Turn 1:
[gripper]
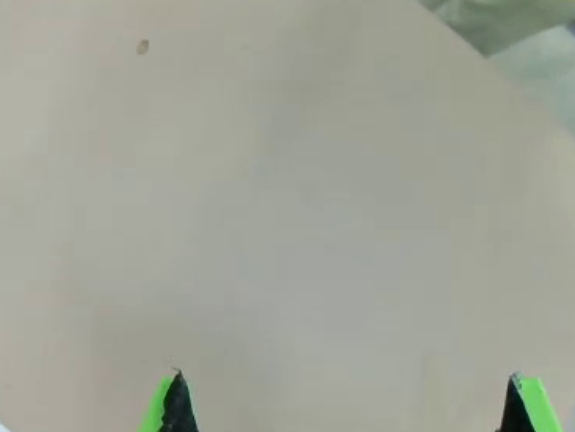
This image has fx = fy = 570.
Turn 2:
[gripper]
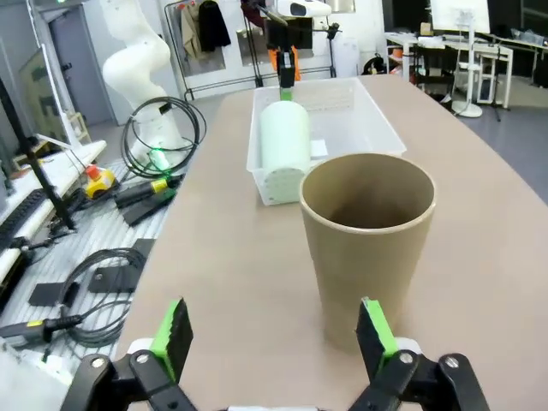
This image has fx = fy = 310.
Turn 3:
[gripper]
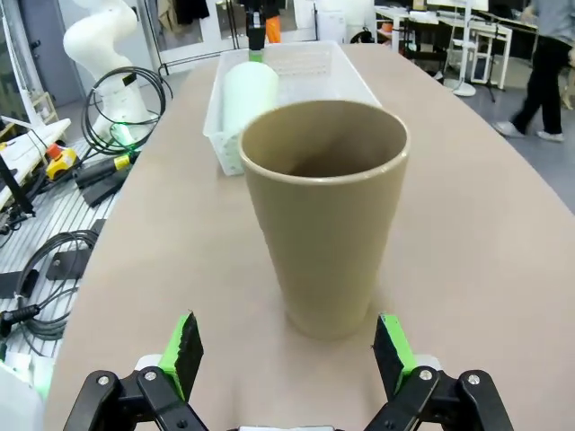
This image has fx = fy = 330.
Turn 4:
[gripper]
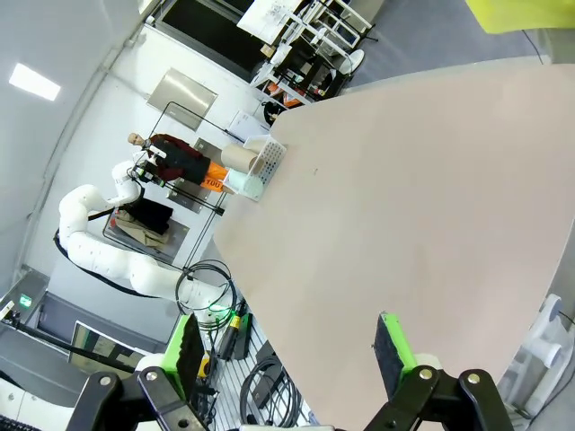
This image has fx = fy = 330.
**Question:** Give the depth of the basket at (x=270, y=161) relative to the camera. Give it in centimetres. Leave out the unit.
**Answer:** 100.6

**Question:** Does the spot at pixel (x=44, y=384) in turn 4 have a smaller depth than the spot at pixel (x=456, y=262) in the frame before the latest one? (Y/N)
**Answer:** N

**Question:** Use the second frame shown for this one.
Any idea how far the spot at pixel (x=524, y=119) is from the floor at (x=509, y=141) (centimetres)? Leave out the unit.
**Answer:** 76.0

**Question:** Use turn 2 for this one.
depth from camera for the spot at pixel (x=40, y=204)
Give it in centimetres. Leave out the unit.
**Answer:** 77.8

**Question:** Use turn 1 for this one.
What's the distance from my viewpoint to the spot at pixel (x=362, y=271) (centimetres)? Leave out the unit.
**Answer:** 53.2

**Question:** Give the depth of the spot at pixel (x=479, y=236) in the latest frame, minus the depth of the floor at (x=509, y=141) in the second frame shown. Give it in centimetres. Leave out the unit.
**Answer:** -178.0

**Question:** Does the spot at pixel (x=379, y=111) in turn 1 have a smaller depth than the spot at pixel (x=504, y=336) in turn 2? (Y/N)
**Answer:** N

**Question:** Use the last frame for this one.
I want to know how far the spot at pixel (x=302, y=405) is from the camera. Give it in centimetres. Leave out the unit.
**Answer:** 65.3

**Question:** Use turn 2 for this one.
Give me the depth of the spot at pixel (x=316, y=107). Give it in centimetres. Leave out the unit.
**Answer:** 61.8

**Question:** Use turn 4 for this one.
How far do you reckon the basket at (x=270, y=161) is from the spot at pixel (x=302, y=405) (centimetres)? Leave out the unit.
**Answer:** 70.3

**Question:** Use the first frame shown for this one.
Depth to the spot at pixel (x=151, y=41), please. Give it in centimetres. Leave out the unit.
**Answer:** 52.1

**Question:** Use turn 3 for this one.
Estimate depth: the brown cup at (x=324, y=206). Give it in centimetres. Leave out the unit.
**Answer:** 14.0

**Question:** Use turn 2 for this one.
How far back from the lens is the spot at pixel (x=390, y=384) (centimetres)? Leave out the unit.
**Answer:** 7.8

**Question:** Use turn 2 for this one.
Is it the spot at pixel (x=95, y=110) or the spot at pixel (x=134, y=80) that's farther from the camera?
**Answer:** spot at pixel (x=95, y=110)

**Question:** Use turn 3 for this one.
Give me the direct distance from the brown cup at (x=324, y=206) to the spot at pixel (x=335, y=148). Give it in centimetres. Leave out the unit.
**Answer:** 7.3

